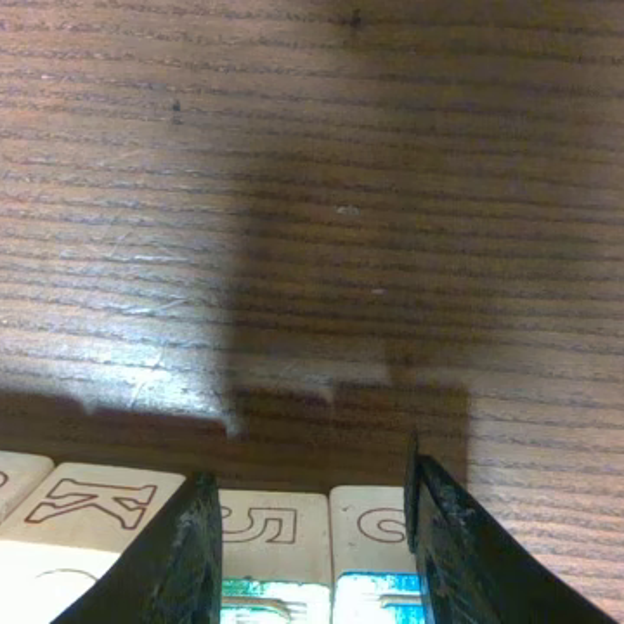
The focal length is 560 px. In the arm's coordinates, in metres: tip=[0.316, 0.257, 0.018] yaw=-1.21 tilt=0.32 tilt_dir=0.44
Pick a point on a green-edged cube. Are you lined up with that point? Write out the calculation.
Green-edged cube: at (276, 546)
Spot straight below the gripper: (303, 456)
Gap right in the picture: about -0.004 m
Gap up in the picture: about -0.009 m
Picture right, in the arm's axes = (cos(yaw), sin(yaw)) = (cos(-1.21), sin(-1.21)) = (0.353, -0.936)
Picture up, in the arm's axes = (-sin(yaw), cos(yaw)) = (0.936, 0.353)
Move = gap right * picture right + gap up * picture up = -0.004 * (0.353, -0.936) + (-0.009) * (0.936, 0.353) = (-0.010, 0.001) m
New position = tip + move = (0.316, 0.257) + (-0.010, 0.001) = (0.306, 0.258) m
Length of the move = sqrt((-0.010)^2 + 0.001^2) = 0.010 m
Lined up (within 0.02 m)? 0.010 < 0.02, so yes
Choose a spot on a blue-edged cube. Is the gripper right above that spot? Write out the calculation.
Blue-edged cube: at (370, 541)
Spot straight below the gripper: (303, 456)
Gap right in the picture: about 0.012 m
Gap up in the picture: about -0.007 m
Picture right, in the arm's axes = (cos(yaw), sin(yaw)) = (cos(-1.21), sin(-1.21)) = (0.353, -0.936)
Picture up, in the arm's axes = (-sin(yaw), cos(yaw)) = (0.936, 0.353)
Move = gap right * picture right + gap up * picture up = 0.012 * (0.353, -0.936) + (-0.007) * (0.936, 0.353) = (-0.002, -0.014) m
New position = tip + move = (0.316, 0.257) + (-0.002, -0.014) = (0.314, 0.243) m
Length of the move = sqrt((-0.002)^2 + (-0.014)^2) = 0.014 m
Lined up (within 0.02 m)? 0.014 < 0.02, so yes
